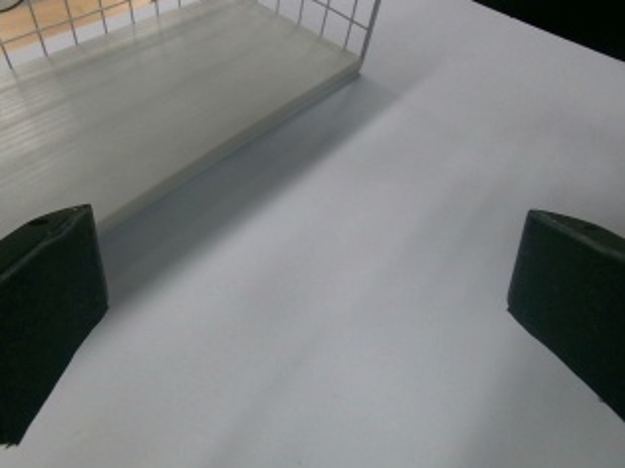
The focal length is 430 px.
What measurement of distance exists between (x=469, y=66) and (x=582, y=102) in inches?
4.09

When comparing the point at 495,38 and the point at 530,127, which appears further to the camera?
the point at 495,38

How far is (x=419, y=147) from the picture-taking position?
0.326 m

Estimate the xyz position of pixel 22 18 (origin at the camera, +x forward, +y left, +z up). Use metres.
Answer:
(0.365, 0.260, 0.194)

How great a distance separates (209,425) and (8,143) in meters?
0.200

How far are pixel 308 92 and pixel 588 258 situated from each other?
27.2 centimetres

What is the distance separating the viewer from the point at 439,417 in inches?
8.03

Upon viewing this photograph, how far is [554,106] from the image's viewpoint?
1.292 ft

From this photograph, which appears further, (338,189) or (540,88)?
(540,88)

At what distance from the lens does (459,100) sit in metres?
0.375

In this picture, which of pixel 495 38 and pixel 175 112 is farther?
pixel 495 38

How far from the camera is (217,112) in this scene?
0.948ft

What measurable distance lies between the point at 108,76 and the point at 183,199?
0.118 metres

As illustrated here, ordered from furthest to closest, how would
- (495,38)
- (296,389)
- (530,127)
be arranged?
(495,38) → (530,127) → (296,389)

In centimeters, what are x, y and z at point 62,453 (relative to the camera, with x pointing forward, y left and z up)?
(16.5, 10.1, -8.9)

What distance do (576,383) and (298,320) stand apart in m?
0.145

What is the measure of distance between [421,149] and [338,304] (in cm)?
15.2

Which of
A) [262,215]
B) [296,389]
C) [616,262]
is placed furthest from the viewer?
[262,215]

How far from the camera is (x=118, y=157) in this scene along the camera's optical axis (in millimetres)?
248

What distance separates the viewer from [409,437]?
0.196 m

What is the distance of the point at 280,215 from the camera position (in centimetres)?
26.2

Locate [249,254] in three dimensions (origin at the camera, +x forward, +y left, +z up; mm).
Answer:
(240, 36, -12)

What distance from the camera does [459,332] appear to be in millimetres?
234
